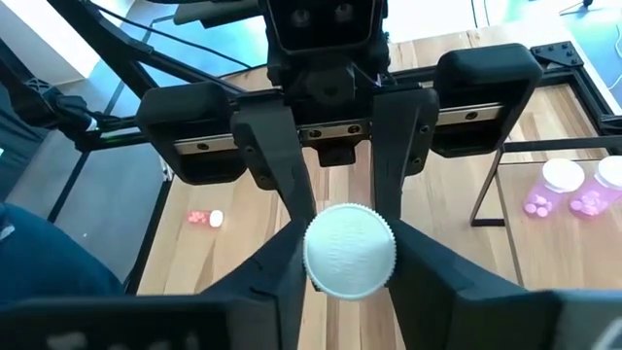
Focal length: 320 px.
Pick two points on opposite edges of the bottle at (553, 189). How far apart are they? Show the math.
Actual size ≈ 2.7 cm
Edges: (539, 176), (563, 199)
Size in pixels = sqrt((563 - 539)^2 + (199 - 176)^2) = 33 px
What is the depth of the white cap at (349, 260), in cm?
8.8
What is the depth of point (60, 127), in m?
0.66
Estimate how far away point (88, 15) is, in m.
0.43
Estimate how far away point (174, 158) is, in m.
0.16
